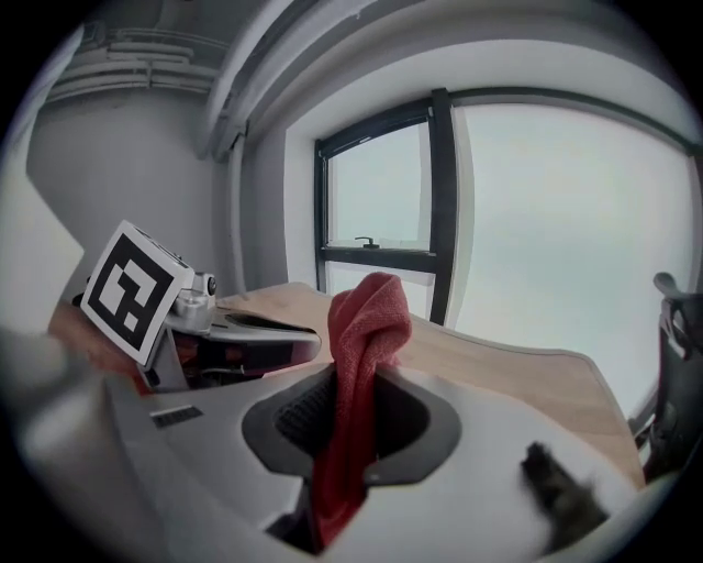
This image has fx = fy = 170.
What is the distance between the camera and the cloth at column 367, row 312? Give it in inches. Number only.
3.8
Measure the straight-line distance from pixel column 359, row 432 to the cloth at column 367, row 312. Give it in inches. Number only.
2.9
what is distance between pixel column 250, row 235 and pixel column 404, row 384
Give it in inches. Number only.
69.1
Length of the straight line joining pixel column 333, row 383 and pixel column 235, row 285? Give it in inches. Number only.
68.2
